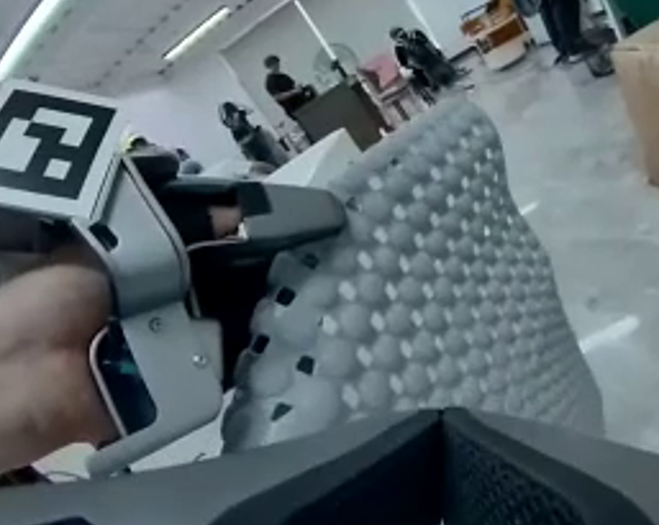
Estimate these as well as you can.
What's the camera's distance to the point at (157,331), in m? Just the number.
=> 0.156
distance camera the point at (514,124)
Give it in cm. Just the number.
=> 203.6
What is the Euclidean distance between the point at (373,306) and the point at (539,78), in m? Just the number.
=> 2.988
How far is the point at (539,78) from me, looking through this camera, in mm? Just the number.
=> 2409
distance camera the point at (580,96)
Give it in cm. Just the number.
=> 172.5
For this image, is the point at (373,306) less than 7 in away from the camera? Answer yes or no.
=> No
